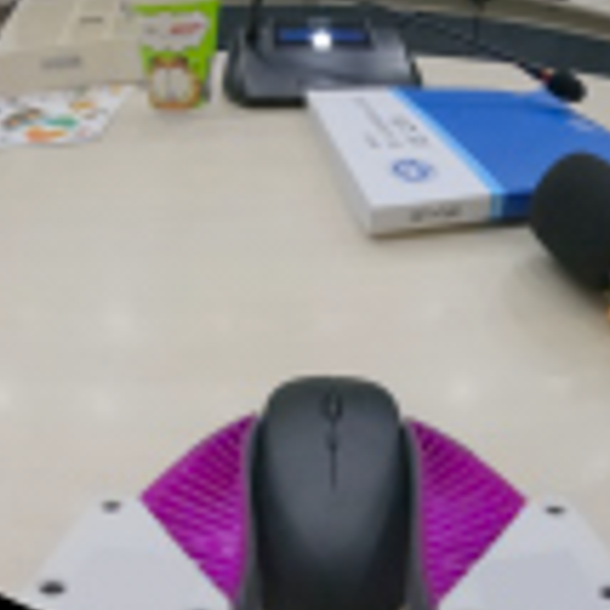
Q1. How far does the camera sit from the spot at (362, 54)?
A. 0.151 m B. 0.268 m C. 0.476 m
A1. C

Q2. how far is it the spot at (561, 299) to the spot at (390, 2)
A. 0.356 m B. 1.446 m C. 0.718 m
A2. B

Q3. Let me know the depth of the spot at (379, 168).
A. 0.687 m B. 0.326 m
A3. B

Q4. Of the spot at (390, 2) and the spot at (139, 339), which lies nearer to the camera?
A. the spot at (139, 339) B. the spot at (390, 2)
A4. A

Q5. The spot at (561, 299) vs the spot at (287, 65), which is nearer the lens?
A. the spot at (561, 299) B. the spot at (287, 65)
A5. A

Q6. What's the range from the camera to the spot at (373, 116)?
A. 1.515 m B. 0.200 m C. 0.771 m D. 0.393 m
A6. D

